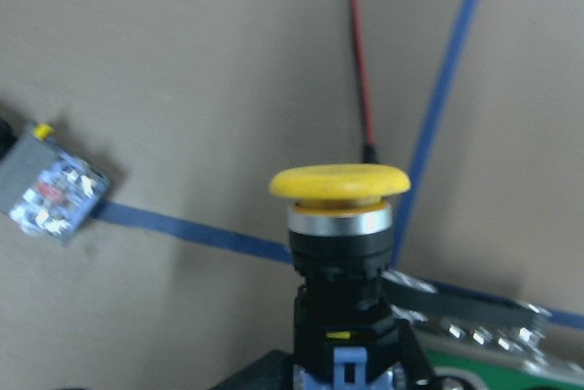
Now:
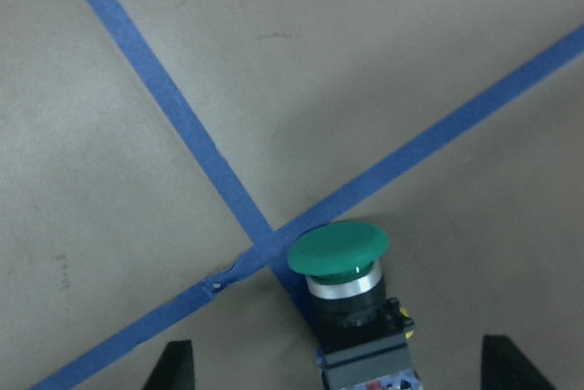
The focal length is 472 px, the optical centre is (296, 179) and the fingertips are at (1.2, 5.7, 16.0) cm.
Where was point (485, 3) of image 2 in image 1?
out of view
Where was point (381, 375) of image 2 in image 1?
[36, 175]
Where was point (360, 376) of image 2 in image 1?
[21, 187]
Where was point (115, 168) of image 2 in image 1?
out of view
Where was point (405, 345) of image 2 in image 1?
[37, 141]
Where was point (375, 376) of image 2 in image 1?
[33, 178]
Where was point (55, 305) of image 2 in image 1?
out of view
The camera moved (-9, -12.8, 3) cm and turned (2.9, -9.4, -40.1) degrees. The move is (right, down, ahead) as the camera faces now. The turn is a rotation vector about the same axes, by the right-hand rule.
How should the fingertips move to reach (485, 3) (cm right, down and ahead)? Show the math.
Same point in image 1: out of view, so can't triangulate
Depth ≈ 19.1 cm
Right of the camera = (x - centre x) * depth / focal length = (485 - 296) * 19.1 / 472 = 7.6 cm
Down from the camera = (y - centre y) * depth / focal length = (3 - 179) * 19.1 / 472 = -7.1 cm
Offset = (right, down, depth) - fingertips = (7.6, -7.1, 19.1) - (1.2, 5.7, 16.0) = (6.4, -12.8, 3.1) cm
Between the fingers? no
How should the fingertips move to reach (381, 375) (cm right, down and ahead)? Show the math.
Same point in image 1: (36, 175)
Lens distortion: small
Corrected for the turn = (36, 175) rotated by (-2.9, 9.4, 40.1) degrees = (175, 67)
Shift in y = 67 - 375 = -308 px
Pixels from centre = 67 - 179 = -112 px
Depth = (focal length * move down - pixels from centre * move ahead) / shift = (472 * (-12.8) - (-112) * 3) / (-308) = (-6041.6 - (-336)) / (-308) = -5705.6 / (-308) = 18.5 cm
Right of the camera = (x - centre x) * depth / focal length = (381 - 296) * 18.5 / 472 = 3.3 cm
Down from the camera = (y - centre y) * depth / focal length = (375 - 179) * 18.5 / 472 = 7.7 cm
Offset = (right, down, depth) - fingertips = (3.3, 7.7, 18.5) - (1.2, 5.7, 16.0) = (2.1, 2.0, 2.5) cm
Between the fingers? no
